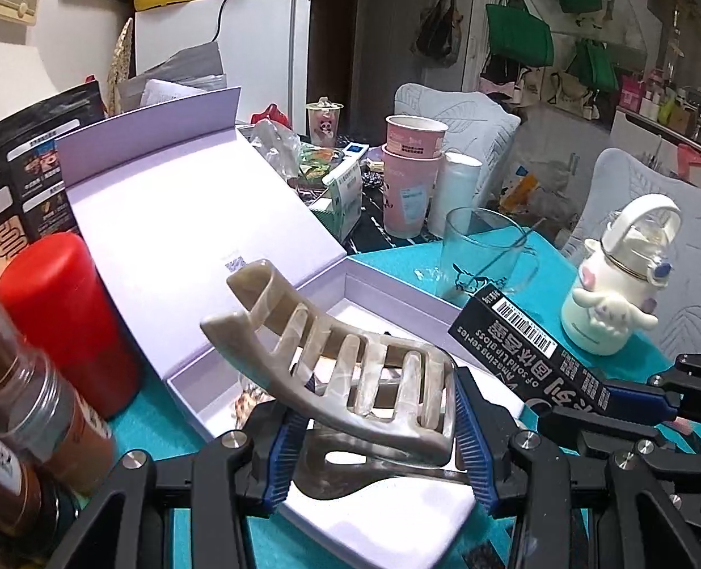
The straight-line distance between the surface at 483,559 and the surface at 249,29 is 113 cm.
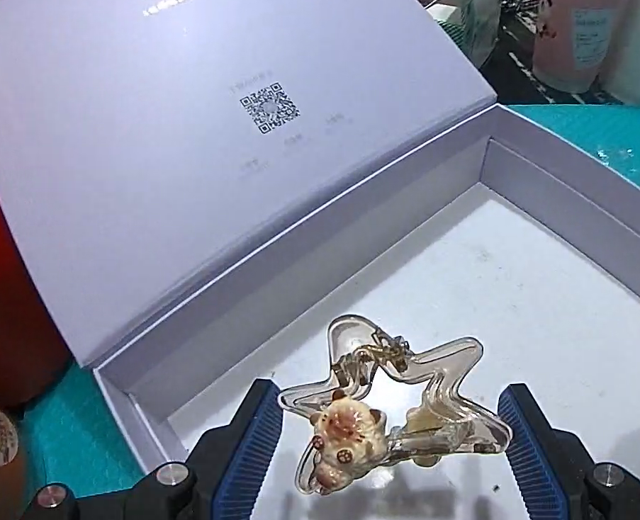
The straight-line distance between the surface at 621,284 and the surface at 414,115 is 14 cm.
